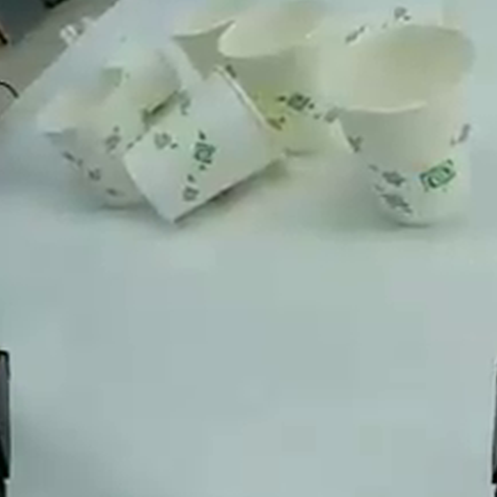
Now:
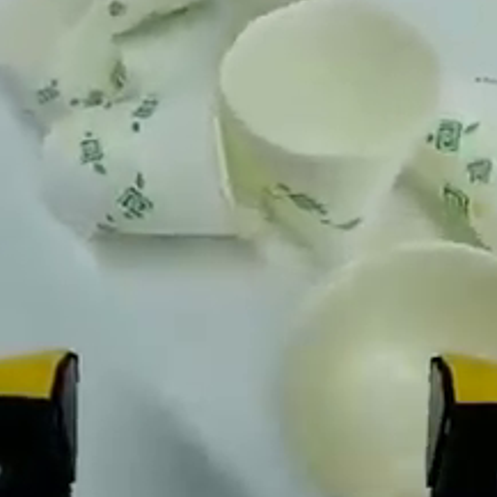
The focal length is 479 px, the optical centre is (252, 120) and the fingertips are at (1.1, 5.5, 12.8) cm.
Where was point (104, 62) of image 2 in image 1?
[139, 116]
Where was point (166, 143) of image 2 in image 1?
[208, 109]
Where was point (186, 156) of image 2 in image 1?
[227, 112]
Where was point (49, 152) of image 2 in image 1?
[131, 164]
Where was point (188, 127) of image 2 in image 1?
[222, 98]
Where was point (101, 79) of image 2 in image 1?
[140, 126]
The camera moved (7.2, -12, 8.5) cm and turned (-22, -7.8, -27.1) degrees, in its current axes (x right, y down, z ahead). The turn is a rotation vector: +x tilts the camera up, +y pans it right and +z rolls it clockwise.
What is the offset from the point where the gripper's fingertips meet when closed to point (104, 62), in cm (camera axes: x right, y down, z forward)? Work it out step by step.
In image 1: (139, 116)
Lens distortion: small
With the camera's turn undone = (139, 116) rotated by (22, 7.8, 27.1) degrees = (257, -111)
Shift in y = -111 - 62 = -173 px
Pixels from centre = -111 - 120 = -231 px
Depth = (focal length · move down - pixels from centre · move ahead) / shift = (479 · (-12) - (-231) · 8.5) / (-173) = (-5748 - (-1963.5)) / (-173) = -3784.5 / (-173) = 21.9 cm
Right of the camera ≈ -7.1 cm
Down from the camera ≈ -2.8 cm
Offset = (right, down, depth) - fingertips = (-7.1, -2.8, 21.9) - (1.1, 5.5, 12.8) = (-8.2, -8.3, 9.1) cm
Between the fingers? no
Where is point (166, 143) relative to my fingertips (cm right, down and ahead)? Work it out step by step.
In image 1: (208, 109)
Lens distortion: small
With the camera's turn undone = (208, 109) rotated by (22, 7.8, 27.1) degrees = (327, -84)
Shift in y = -84 - 143 = -227 px
Pixels from centre = -84 - 120 = -204 px
Depth = (focal length · move down - pixels from centre · move ahead) / shift = (479 · (-12) - (-204) · 8.5) / (-227) = (-5748 - (-1734)) / (-227) = -4014 / (-227) = 17.7 cm
Right of the camera = (x - centre x) · depth / focal length = (166 - 252) · 17.7 / 479 = -3.2 cm
Down from the camera = (y - centre y) · depth / focal length = (143 - 120) · 17.7 / 479 = 0.8 cm
Offset = (right, down, depth) - fingertips = (-3.2, 0.8, 17.7) - (1.1, 5.5, 12.8) = (-4.3, -4.7, 4.9) cm
Between the fingers? no
